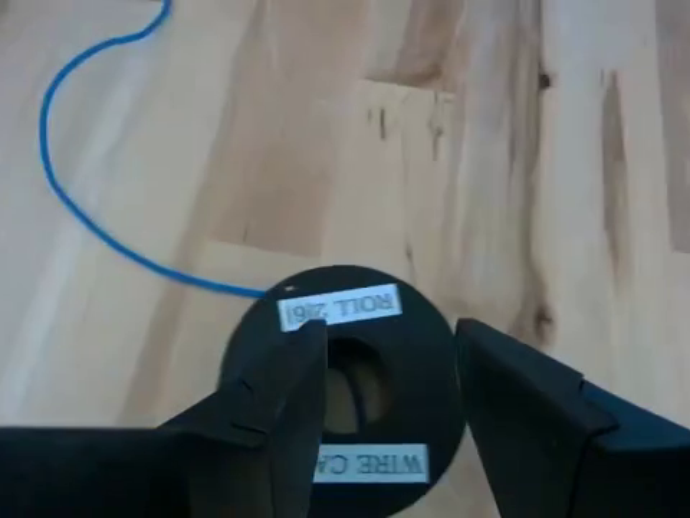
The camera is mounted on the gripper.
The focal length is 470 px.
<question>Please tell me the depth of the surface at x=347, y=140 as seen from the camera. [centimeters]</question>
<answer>roughly 18.8 centimeters</answer>
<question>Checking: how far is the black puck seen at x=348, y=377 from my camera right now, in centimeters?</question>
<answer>roughly 15.3 centimeters</answer>
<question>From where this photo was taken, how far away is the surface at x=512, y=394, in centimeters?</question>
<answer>roughly 7.3 centimeters</answer>
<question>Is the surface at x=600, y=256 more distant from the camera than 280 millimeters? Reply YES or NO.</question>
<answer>NO</answer>
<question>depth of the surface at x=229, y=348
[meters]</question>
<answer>roughly 0.146 meters</answer>
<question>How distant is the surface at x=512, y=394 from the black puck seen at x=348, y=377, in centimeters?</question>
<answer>roughly 8.7 centimeters</answer>
